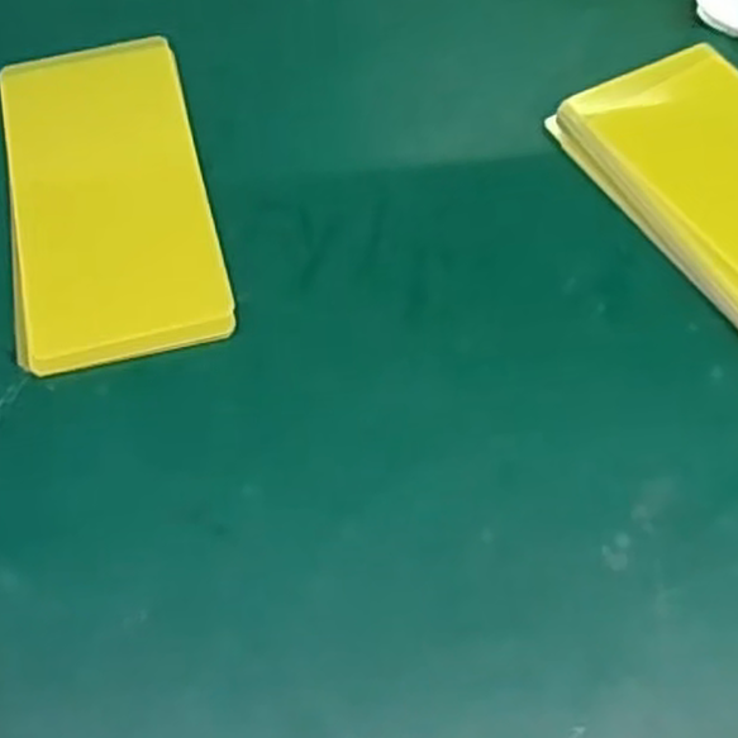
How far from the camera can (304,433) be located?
306mm

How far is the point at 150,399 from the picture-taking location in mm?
306

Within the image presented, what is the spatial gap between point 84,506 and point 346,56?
0.212 m

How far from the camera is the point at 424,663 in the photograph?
275 millimetres

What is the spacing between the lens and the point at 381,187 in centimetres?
35.1

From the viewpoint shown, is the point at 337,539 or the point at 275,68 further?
the point at 275,68

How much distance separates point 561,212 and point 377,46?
110mm

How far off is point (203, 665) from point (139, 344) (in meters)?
0.103

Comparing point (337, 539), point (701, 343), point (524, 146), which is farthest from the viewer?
point (524, 146)

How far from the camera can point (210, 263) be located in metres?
0.326

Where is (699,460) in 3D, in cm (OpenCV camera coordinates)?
(10.1, 2.7, 30.5)

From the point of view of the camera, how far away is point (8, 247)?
12.93 inches

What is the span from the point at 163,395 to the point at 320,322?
0.058 metres

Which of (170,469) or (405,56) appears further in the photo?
(405,56)

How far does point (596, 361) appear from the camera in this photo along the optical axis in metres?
0.321

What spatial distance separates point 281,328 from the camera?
320mm

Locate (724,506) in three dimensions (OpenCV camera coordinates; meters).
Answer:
(0.105, 0.040, 0.298)

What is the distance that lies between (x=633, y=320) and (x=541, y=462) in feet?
0.206

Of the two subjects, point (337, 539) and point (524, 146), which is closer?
point (337, 539)

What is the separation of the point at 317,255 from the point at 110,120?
0.097 metres

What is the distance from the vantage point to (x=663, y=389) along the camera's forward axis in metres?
0.316

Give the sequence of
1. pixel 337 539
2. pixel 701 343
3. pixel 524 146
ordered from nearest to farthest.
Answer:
pixel 337 539, pixel 701 343, pixel 524 146

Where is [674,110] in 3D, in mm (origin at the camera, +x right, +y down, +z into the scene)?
(111, -95, 350)
